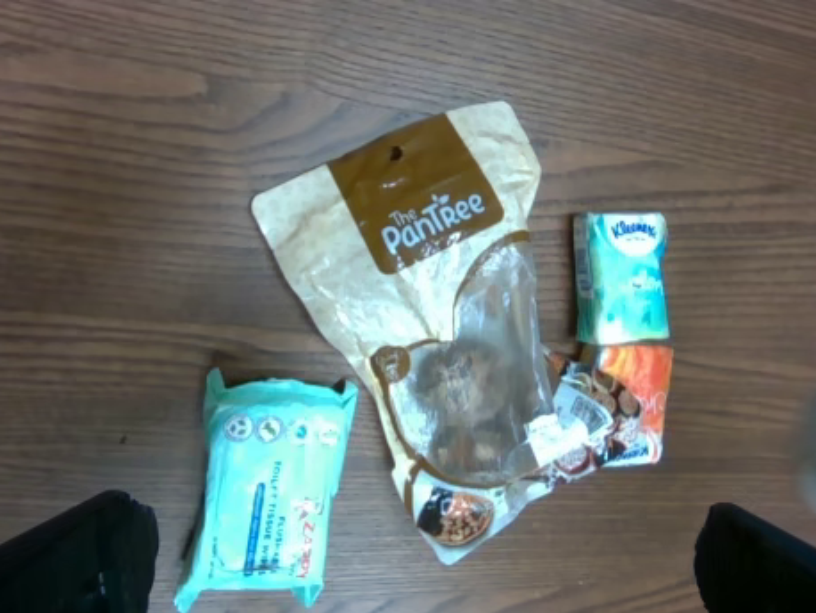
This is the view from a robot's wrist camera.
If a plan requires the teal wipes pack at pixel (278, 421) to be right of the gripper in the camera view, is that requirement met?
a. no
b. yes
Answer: a. no
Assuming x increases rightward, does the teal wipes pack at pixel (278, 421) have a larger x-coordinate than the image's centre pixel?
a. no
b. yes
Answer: a. no
